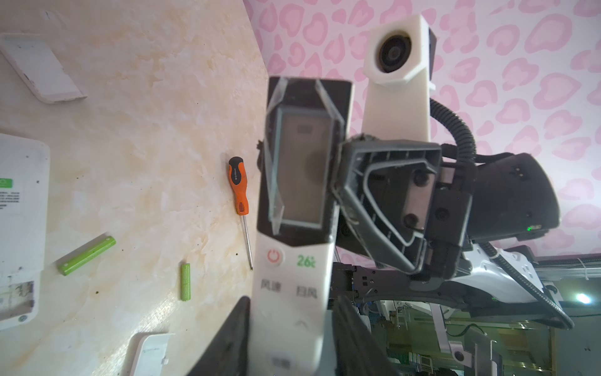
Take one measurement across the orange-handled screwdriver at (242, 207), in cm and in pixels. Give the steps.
Real size ≈ 18.2 cm
Endpoints: (233, 157), (251, 257)
Size in the image = √((251 - 233)² + (257 - 157)²) = 102 px
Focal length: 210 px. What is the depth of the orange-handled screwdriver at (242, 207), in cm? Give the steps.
Distance = focal length × real size / size in the image = 210 × 18.2 / 102 = 37.5 cm
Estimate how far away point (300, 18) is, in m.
0.597
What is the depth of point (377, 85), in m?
0.144
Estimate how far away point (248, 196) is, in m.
0.436
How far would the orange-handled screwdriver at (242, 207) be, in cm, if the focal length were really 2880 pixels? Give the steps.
Distance = focal length × real size / size in the image = 2880 × 18.2 / 102 = 513.9 cm
